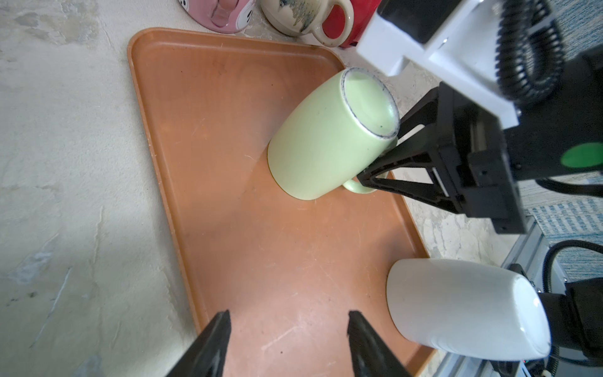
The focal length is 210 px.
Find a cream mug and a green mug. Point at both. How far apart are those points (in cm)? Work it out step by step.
Cream mug: pixel (298, 17), depth ≈ 25.5 cm
Green mug: pixel (340, 128), depth ≈ 15.0 cm
Difference in the image plane ≈ 15.2 cm
Depth difference = 25.5 − 15.0 = 10.5 cm
Distance = √(difference in the image plane² + depth difference²) = √(15.2² + 10.5²) = 18.5 cm
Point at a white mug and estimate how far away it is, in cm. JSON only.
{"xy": [465, 308], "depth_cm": 17.5}
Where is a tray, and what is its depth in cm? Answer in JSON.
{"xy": [287, 261], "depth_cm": 19.7}
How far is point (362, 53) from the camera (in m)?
0.117
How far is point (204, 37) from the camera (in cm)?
22.3
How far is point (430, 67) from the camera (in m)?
0.107
